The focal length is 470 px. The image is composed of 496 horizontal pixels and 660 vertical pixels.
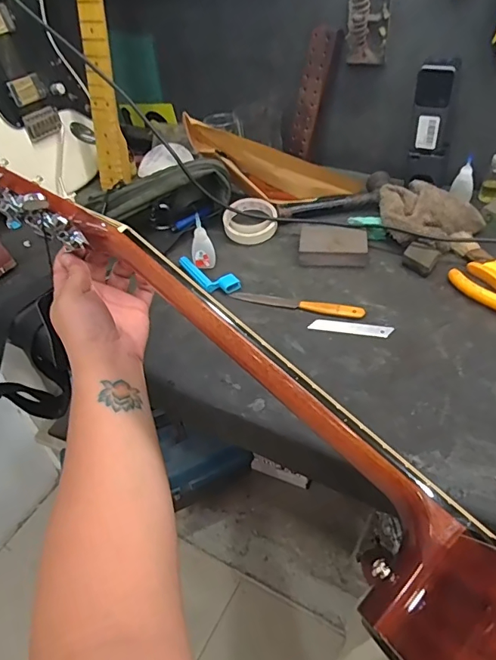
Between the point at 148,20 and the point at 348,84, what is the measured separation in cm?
40.9

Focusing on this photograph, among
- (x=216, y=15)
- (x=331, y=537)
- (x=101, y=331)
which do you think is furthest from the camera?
(x=331, y=537)

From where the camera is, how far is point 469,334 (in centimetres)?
57.7

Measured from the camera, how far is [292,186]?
2.722ft

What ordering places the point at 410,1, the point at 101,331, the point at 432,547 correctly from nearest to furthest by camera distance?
1. the point at 432,547
2. the point at 101,331
3. the point at 410,1

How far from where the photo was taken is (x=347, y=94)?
2.625 ft

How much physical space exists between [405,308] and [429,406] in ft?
0.539

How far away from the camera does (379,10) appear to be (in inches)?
27.60

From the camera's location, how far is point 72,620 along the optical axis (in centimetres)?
30.7

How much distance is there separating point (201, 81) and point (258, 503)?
973 millimetres

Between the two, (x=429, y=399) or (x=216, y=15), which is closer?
(x=429, y=399)

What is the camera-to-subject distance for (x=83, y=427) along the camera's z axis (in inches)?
15.79

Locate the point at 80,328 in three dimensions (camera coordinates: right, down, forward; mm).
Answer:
(-157, -1, 439)

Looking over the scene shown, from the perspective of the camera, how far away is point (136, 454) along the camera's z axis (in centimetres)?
39.4

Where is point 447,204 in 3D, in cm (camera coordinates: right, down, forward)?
(30.5, -19.2, 71.3)

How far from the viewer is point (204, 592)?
42.27 inches

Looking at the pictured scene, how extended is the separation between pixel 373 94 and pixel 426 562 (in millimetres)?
731

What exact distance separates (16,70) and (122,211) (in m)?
0.440

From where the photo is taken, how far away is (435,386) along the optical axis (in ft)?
1.722

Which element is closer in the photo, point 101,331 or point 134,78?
point 101,331

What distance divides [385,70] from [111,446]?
2.364 feet

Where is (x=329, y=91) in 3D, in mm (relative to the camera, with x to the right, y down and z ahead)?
(140, -410, 805)
